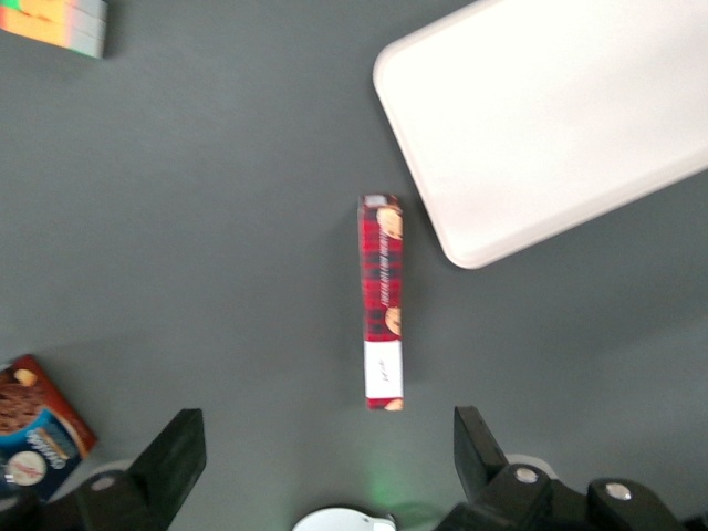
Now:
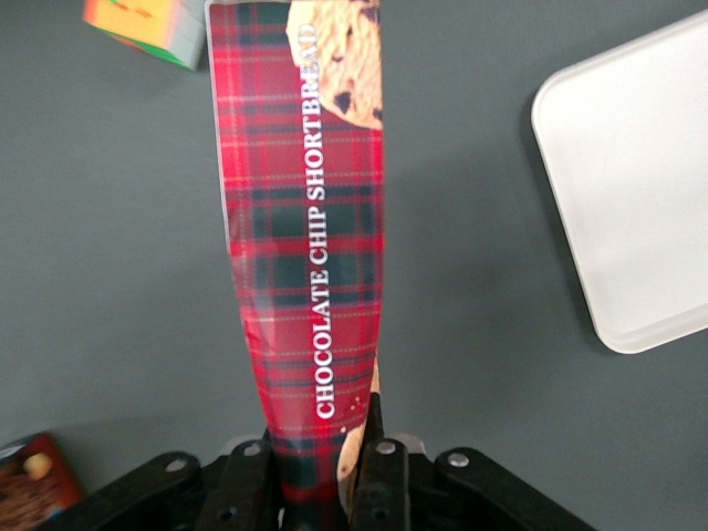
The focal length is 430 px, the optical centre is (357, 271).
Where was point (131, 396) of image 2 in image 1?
[90, 322]
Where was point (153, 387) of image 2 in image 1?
[106, 314]
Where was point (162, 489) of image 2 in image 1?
on the gripper
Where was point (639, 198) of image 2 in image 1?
[468, 144]
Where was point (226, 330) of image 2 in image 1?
[157, 266]
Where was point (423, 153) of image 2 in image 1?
[293, 117]
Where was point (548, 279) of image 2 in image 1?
[403, 212]
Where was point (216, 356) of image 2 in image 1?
[152, 287]
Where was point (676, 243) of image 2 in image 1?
[500, 179]
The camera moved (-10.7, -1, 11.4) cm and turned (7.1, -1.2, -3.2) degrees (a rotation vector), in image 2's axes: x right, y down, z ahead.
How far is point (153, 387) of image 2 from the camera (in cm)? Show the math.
Same point in image 1: (106, 314)
Lens distortion: small
Without the rotation = (106, 314) rotated by (-7.1, 1.2, 3.2) degrees = (110, 354)
Parallax in x = 110 - 153 = -43 px
Pixels from centre = 110 - 357 = -247 px
Depth = (focal length * move right - pixels from centre * move ahead) / parallax = (430 * (-10.7) - (-247) * 11.4) / (-43) = (-4601 - (-2815.8)) / (-43) = -1785.2 / (-43) = 41.5 cm
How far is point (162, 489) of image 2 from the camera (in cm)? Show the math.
Same point in image 1: it moves with the camera, so can't triangulate
Depth by eye: about 10.0 cm
